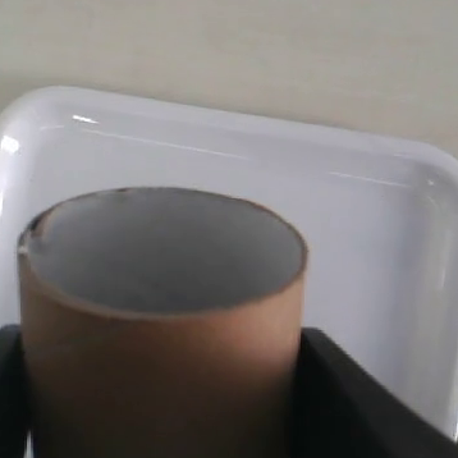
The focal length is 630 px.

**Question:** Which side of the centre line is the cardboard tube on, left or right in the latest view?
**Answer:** Left

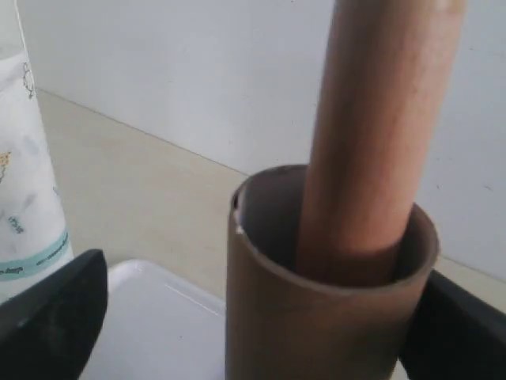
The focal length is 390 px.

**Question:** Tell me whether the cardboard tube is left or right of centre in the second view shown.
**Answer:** Right

